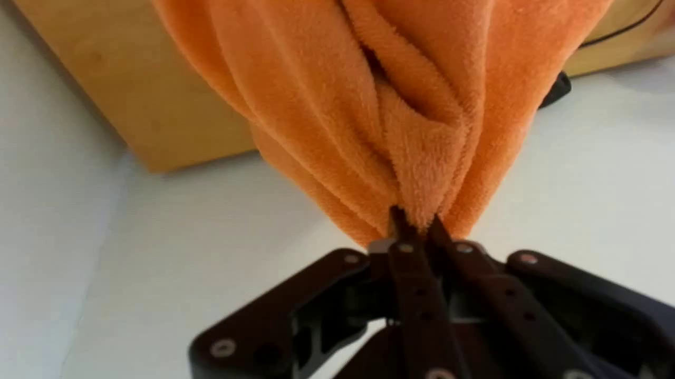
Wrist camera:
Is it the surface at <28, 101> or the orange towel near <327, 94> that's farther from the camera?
surface at <28, 101>

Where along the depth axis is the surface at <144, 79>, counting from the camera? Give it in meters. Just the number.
0.44

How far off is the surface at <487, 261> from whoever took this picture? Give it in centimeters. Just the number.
12

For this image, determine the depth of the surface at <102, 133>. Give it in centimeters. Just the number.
52

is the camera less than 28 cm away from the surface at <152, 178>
No

